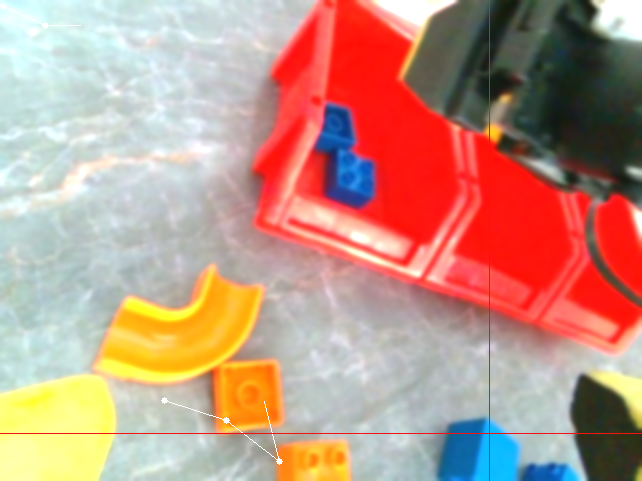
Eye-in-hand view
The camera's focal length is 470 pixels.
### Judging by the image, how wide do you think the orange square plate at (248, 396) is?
Approximately 34 mm.

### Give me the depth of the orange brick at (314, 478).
It's 232 mm away.

